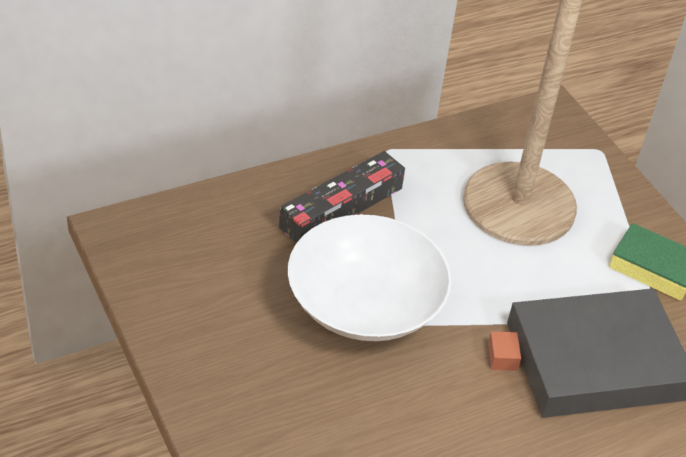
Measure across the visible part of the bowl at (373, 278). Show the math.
True size: about 18.6 cm
Opposite edges: (289, 278), (450, 278)
Size in pixels = 450 - 289 = 161 px
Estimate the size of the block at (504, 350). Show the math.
True size: about 4.3 cm
Opposite edges: (504, 332), (504, 369)
Size in pixels = 369 - 332 = 37 px
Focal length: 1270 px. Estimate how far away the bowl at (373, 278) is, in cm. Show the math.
Distance from the camera = focal length * true size / size in pixels = 1270 * 18.6 / 161 = 146.7 cm
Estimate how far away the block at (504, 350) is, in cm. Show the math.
Distance from the camera = focal length * true size / size in pixels = 1270 * 4.3 / 37 = 147.6 cm
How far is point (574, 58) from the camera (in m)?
2.923
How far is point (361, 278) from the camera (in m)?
1.507
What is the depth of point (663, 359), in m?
1.411
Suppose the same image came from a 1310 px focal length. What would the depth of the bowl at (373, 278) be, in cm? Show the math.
Distance from the camera = focal length * true size / size in pixels = 1310 * 18.6 / 161 = 151.3 cm
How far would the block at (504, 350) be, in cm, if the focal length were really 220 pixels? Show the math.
Distance from the camera = focal length * true size / size in pixels = 220 * 4.3 / 37 = 25.6 cm
